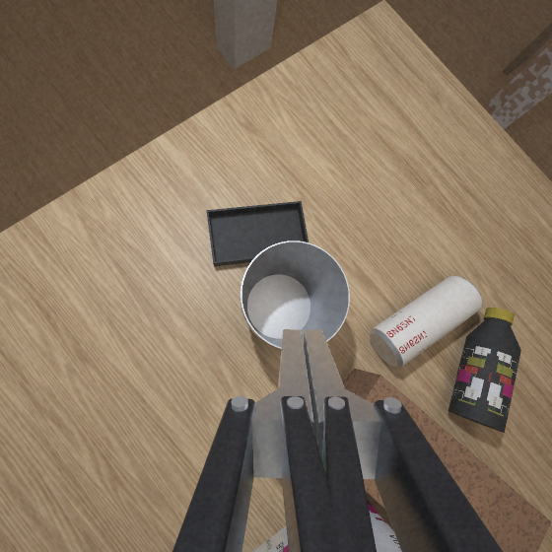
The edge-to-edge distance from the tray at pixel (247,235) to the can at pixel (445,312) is 0.119 m.
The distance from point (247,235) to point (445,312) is 0.252 m.
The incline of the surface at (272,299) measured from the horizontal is 0°.
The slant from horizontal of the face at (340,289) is 89°.
